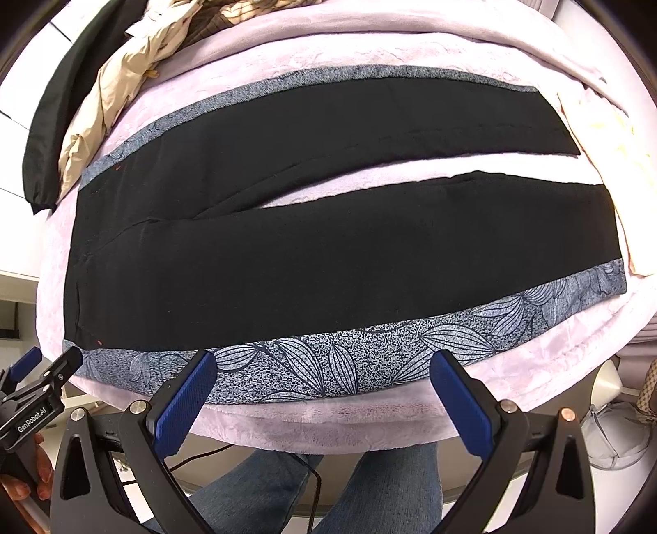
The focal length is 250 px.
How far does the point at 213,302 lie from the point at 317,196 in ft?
0.444

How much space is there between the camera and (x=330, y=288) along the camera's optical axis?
0.190 metres

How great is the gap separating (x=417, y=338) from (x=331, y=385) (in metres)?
0.077

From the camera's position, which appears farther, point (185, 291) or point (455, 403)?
point (185, 291)

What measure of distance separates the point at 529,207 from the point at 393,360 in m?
0.201

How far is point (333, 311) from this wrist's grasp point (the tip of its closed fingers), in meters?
0.063

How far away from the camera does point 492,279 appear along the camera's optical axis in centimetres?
18.1

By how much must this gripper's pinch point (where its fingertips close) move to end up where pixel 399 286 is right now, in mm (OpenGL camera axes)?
(54, 30, -60)

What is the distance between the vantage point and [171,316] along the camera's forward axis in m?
0.203

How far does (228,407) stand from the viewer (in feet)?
0.694

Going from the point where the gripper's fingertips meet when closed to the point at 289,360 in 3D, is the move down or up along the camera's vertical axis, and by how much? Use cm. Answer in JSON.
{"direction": "down", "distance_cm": 3.0}

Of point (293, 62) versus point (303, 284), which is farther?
point (293, 62)

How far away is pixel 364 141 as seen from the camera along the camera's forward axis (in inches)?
9.26

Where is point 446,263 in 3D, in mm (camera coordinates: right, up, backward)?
(95, 12, -187)

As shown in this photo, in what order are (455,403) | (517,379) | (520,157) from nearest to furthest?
(455,403) → (517,379) → (520,157)

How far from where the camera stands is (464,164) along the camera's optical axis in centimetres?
23.1

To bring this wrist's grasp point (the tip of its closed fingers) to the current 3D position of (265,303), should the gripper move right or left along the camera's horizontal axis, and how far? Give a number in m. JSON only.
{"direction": "left", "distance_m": 0.050}

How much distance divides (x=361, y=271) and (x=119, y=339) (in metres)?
0.278

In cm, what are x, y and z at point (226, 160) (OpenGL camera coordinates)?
(-10.8, 12.7, -23.7)

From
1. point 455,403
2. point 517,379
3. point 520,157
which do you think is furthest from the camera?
point 520,157

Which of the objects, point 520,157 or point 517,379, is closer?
point 517,379

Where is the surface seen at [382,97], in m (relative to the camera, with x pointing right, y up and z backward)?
(0.065, 0.215, -0.242)

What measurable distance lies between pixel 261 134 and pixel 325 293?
0.190 m

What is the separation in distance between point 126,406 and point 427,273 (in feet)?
1.241

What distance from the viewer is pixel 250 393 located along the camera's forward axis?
199mm

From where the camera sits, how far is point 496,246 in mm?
184

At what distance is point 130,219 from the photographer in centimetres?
24.6
